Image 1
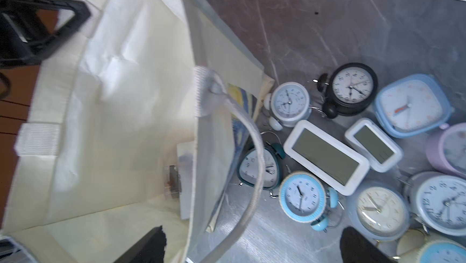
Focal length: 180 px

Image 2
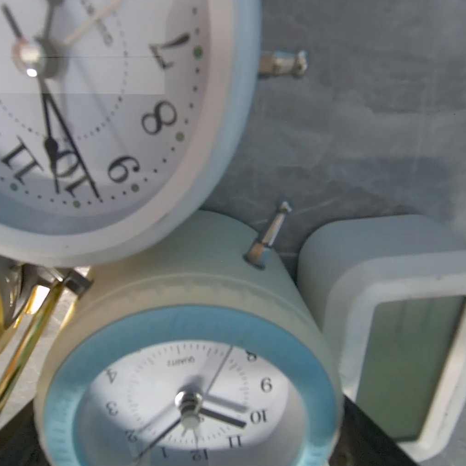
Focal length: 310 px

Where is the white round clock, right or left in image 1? right
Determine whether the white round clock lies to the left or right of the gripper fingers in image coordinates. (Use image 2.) left
